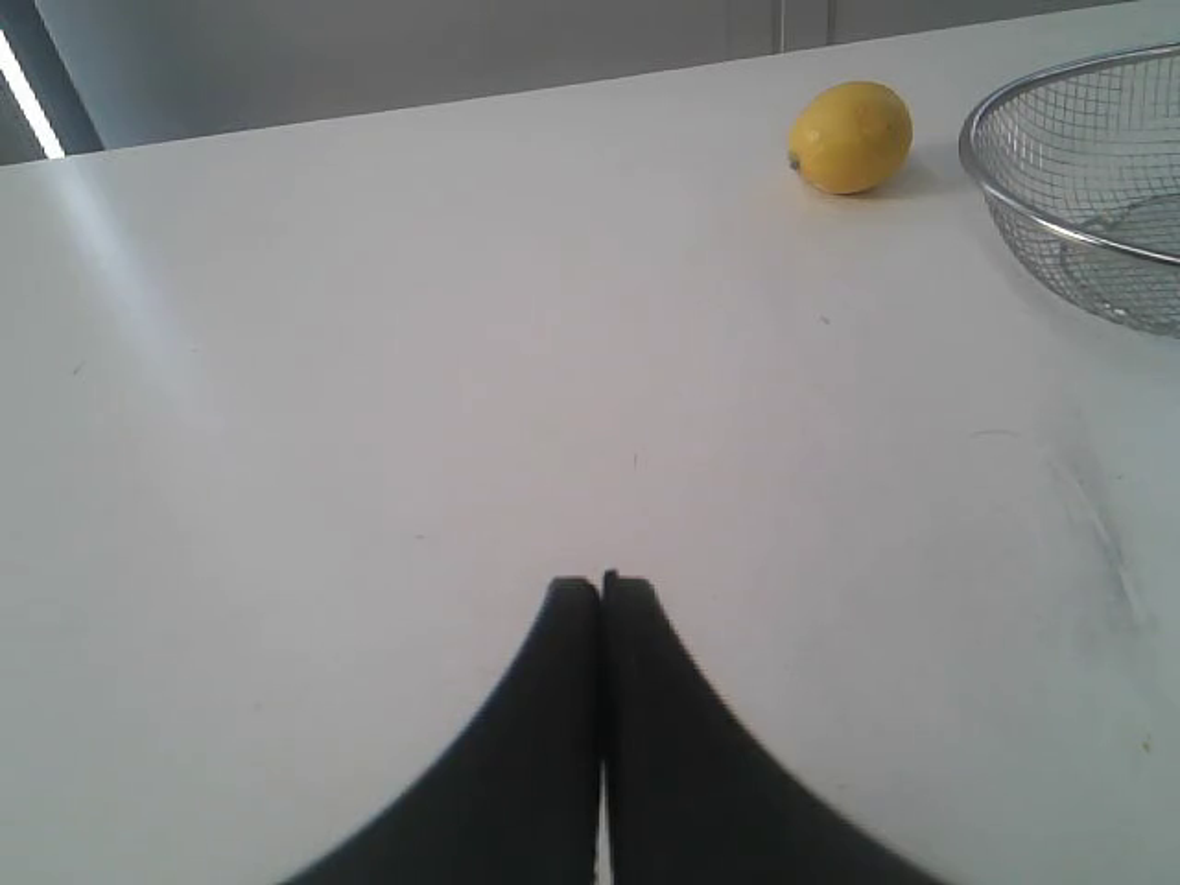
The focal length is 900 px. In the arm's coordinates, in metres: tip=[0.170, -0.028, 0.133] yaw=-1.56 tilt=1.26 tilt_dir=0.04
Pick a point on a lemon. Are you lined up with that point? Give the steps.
Lemon: pixel (852, 139)
Where the gripper would land, going straight down: below the picture
Gap right in the picture ~ 0.125 m
Gap up in the picture ~ 0.372 m
Picture right, in the arm's axes = (cos(yaw), sin(yaw)) = (cos(-1.56), sin(-1.56)) = (0.011, -1.000)
Picture up, in the arm's axes = (-sin(yaw), cos(yaw)) = (1.000, 0.011)
Move = gap right * picture right + gap up * picture up = 0.125 * (0.011, -1.000) + 0.372 * (1.000, 0.011) = (0.373, -0.121) m
Target = tip + move = (0.170, -0.028) + (0.373, -0.121) = (0.543, -0.149) m
Length of the move = sqrt(0.373**2 + (-0.121)**2) = 0.392 m
Lined up (within 0.02 m)? 0.392 >= 0.02, so no
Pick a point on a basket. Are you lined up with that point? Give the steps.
Basket: pixel (1088, 242)
Where the gripper would land, going straight down: below the picture
Gap right in the picture ~ 0.170 m
Gap up in the picture ~ 0.216 m
Picture right, in the arm's axes = (cos(yaw), sin(yaw)) = (cos(-1.56), sin(-1.56)) = (0.011, -1.000)
Picture up, in the arm's axes = (-sin(yaw), cos(yaw)) = (1.000, 0.011)
Move = gap right * picture right + gap up * picture up = 0.170 * (0.011, -1.000) + 0.216 * (1.000, 0.011) = (0.218, -0.168) m
Target = tip + move = (0.170, -0.028) + (0.218, -0.168) = (0.388, -0.196) m
Length of the move = sqrt(0.218**2 + (-0.168)**2) = 0.275 m
Lined up (within 0.02 m)? 0.275 >= 0.02, so no
